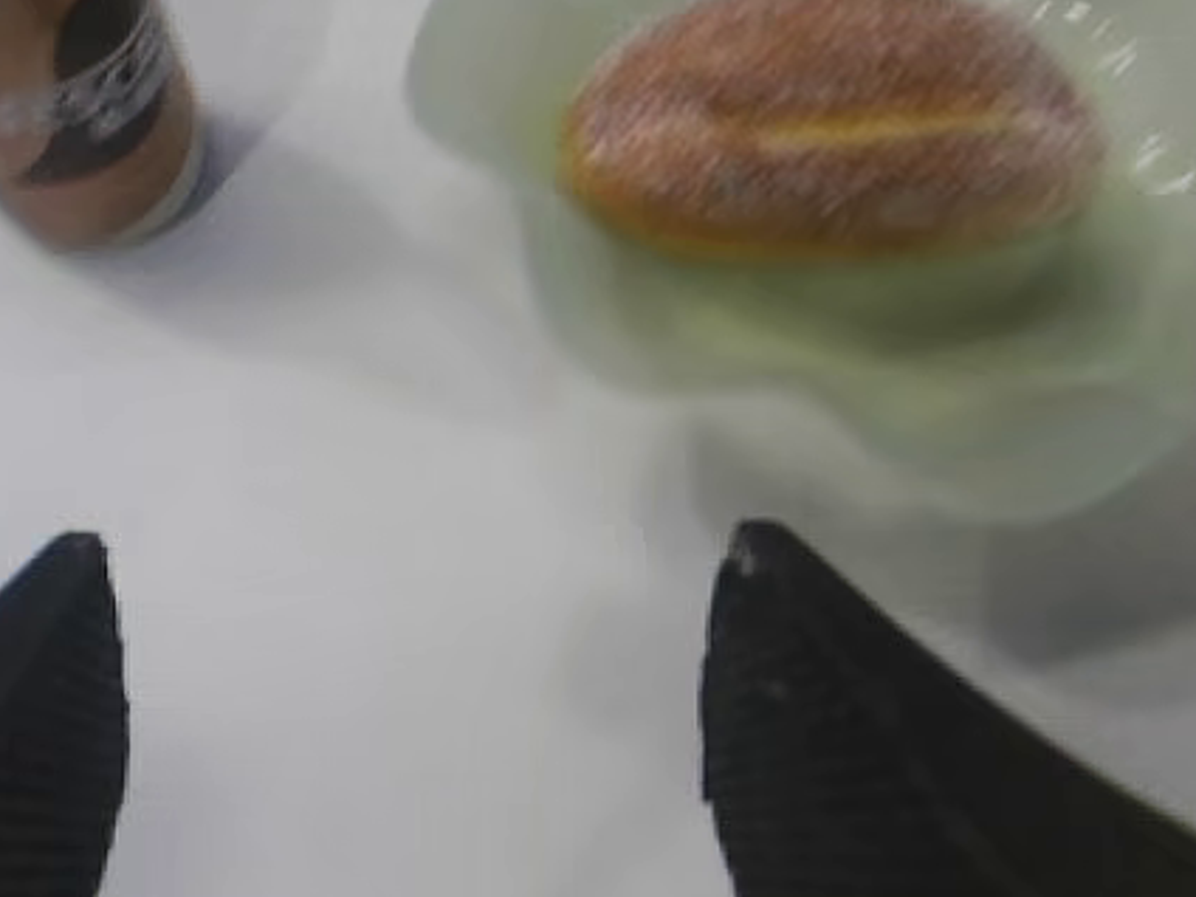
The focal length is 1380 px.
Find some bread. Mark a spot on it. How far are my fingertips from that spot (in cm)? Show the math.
Where the fingertips would meet: pixel (407, 566), depth ≈ 12.1 cm
Bread: pixel (805, 117), depth ≈ 28.0 cm
Ahead = object depth - fingertip depth = 28.0 - 12.1 = 15.9 cm
Right of the fingertips ≈ 7.9 cm
Down from the fingertips ≈ -5.8 cm
Distance = sqrt(ahead^2 + right^2 + down^2) = sqrt(15.9^2 + 7.9^2 + (-5.8)^2) = 18.7 cm
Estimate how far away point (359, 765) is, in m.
0.279
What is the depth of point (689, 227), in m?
0.297
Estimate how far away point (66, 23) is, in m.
0.275
